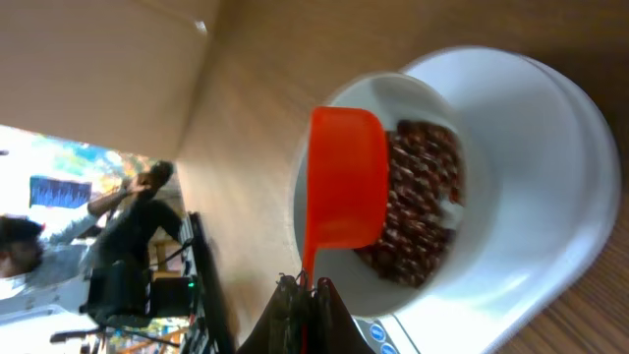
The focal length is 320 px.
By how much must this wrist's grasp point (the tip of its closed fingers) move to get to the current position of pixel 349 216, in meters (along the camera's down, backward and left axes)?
(-0.022, -0.004, -0.012)

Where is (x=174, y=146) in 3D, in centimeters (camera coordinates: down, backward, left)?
(-9.2, -95.8, 41.4)

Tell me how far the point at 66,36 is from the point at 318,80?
70.5 cm

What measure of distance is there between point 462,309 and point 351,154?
12.3 centimetres

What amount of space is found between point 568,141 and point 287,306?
132 millimetres

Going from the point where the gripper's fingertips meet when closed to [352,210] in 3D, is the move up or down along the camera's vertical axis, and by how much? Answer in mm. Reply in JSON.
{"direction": "up", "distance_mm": 24}

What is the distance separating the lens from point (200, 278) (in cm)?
52.7

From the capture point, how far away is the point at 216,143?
64.3 cm

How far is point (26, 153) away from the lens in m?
2.125

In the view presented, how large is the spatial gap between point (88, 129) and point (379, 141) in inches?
38.01

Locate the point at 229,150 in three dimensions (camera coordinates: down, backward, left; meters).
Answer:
(-0.046, -0.575, 0.148)

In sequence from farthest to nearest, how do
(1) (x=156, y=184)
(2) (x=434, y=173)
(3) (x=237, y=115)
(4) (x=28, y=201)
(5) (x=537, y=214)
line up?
(4) (x=28, y=201), (1) (x=156, y=184), (3) (x=237, y=115), (2) (x=434, y=173), (5) (x=537, y=214)

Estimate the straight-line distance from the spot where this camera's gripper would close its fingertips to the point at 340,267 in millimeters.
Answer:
98

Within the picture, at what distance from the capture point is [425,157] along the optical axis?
17.4 centimetres

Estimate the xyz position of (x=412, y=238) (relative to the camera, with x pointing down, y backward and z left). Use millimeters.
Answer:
(33, -172, -54)

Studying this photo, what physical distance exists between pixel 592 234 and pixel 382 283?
0.097 metres

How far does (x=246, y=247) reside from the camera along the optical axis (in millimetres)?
455

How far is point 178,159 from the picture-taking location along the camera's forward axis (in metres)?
0.917

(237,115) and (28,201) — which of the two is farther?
(28,201)

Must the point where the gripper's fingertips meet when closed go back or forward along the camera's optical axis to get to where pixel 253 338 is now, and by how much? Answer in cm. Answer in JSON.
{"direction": "back", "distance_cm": 3.5}

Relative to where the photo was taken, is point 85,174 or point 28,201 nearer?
point 28,201

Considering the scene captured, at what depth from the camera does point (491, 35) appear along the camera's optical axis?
204mm

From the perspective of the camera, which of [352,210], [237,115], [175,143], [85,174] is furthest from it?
[85,174]

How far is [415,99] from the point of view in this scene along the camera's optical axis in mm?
164

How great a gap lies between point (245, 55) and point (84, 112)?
52.2cm

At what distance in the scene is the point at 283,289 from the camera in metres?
0.081

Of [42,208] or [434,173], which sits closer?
[434,173]
